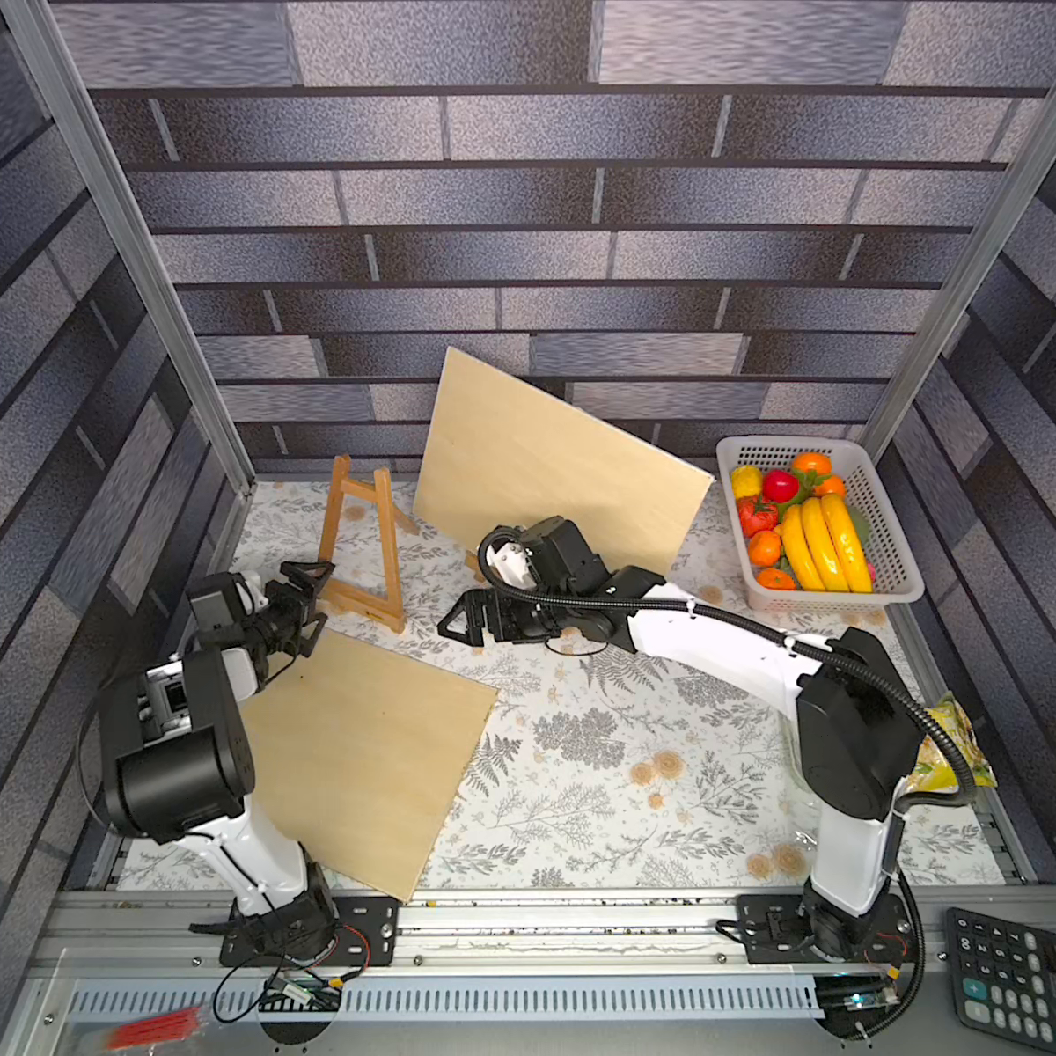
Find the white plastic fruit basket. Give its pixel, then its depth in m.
(811, 525), 1.027 m
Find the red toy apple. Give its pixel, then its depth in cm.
(780, 486), 110.0 cm
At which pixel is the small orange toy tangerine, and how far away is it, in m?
(766, 547), 1.057 m
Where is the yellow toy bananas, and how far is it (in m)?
(825, 552), 1.004 m
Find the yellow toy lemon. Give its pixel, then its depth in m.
(745, 481), 1.137 m
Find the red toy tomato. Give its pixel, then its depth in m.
(755, 519), 1.091 m
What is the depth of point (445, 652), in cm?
100.1
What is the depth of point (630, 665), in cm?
98.0
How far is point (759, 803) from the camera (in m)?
0.854
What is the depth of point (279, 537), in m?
1.144
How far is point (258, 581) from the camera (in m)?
0.922
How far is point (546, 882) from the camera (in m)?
0.793
